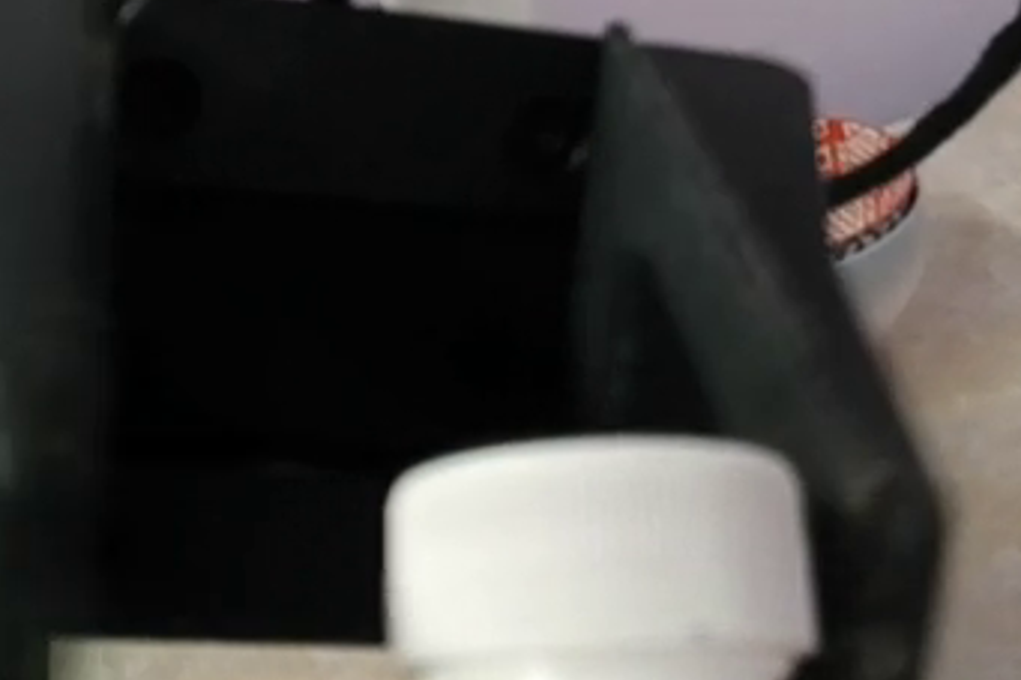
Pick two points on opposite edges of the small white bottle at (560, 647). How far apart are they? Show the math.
Actual span ≈ 2.3 cm
Edges: (396, 647), (812, 647)
Span in pixels = 812 - 396 = 416 px
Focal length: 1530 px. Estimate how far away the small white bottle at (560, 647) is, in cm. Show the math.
Depth = focal length · actual span / span in pixels = 1530 · 2.3 / 416 = 8.5 cm
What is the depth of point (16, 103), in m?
0.111
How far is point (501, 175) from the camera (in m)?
0.156
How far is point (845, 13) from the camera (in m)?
0.795
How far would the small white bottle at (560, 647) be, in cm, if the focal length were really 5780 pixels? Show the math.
Depth = focal length · actual span / span in pixels = 5780 · 2.3 / 416 = 32.0 cm
